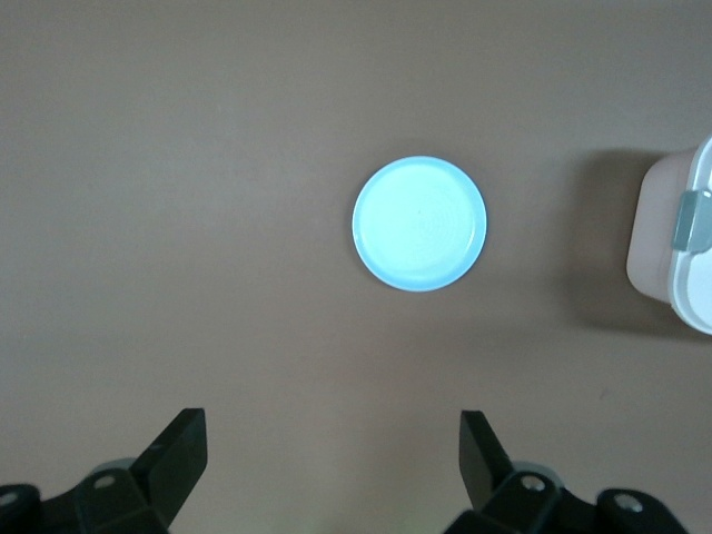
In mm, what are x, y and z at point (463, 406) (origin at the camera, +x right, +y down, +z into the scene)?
(157, 204, 652)

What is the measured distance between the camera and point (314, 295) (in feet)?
2.099

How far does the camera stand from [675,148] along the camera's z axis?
23.44 inches

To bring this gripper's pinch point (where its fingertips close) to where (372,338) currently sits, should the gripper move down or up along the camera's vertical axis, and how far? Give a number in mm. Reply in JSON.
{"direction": "down", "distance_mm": 38}

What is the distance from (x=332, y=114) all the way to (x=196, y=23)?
0.747ft

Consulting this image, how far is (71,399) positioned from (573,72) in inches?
35.12

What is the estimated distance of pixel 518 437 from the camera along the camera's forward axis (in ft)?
2.148

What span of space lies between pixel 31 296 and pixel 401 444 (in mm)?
612

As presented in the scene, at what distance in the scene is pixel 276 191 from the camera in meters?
0.624

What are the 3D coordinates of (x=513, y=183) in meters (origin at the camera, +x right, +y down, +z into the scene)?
(0.218, -0.126, 0.609)

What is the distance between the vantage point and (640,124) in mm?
593

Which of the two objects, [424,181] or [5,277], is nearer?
[424,181]

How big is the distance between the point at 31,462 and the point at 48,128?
525 millimetres

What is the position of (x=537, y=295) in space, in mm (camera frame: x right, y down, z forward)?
(260, 34, 627)

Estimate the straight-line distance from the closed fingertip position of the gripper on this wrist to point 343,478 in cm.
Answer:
57.3

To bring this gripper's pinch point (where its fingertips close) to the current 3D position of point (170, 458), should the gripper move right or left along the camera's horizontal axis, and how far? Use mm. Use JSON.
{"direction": "left", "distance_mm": 44}

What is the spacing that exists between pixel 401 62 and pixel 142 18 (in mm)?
369

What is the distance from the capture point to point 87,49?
0.609 m

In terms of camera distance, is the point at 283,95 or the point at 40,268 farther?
the point at 40,268

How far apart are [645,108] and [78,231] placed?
0.836 metres

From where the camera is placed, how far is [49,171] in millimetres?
632

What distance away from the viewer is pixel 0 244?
0.648 meters

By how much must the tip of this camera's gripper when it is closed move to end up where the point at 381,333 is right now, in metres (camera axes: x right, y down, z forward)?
(0.042, 0.029, 0.479)

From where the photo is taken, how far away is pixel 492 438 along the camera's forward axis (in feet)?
0.424
